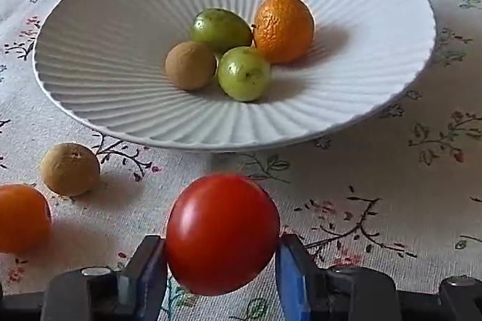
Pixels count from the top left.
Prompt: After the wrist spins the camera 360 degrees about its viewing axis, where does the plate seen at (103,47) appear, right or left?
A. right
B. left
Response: B. left

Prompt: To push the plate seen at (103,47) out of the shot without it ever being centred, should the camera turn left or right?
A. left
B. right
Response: B. right

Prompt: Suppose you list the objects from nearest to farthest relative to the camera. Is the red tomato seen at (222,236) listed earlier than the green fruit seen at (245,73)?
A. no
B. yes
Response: B. yes

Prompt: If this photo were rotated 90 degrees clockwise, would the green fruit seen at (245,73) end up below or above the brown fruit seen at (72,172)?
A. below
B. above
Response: A. below

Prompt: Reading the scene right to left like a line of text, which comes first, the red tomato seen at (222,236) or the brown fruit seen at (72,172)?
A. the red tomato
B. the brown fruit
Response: A. the red tomato

